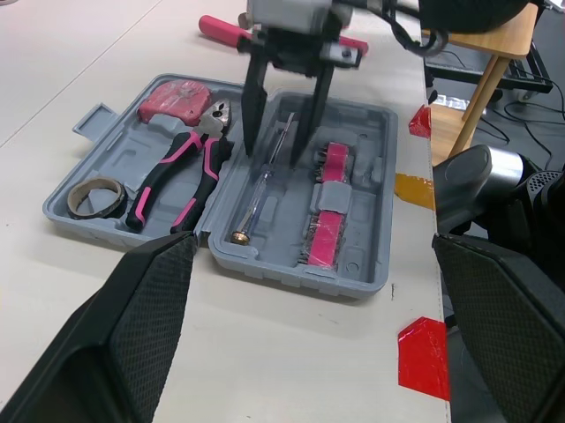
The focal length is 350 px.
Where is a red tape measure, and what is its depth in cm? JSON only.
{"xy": [176, 98], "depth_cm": 34.0}
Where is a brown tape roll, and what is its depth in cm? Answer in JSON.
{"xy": [114, 207], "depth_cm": 25.5}
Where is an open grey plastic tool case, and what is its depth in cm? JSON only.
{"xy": [362, 264], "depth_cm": 24.1}
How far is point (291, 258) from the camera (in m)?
0.24
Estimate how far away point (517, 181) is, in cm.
38.0
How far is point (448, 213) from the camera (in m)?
0.44
